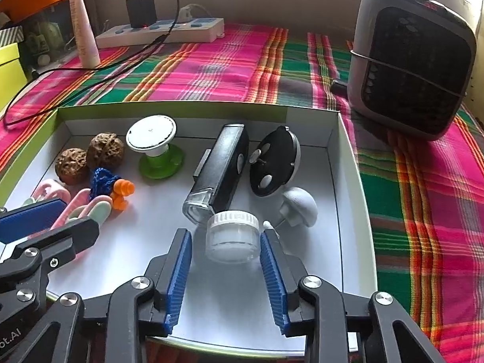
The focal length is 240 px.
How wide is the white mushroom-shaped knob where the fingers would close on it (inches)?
0.8 in

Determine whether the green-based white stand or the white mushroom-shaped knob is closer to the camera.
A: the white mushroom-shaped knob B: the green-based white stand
A

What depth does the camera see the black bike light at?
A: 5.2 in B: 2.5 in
A

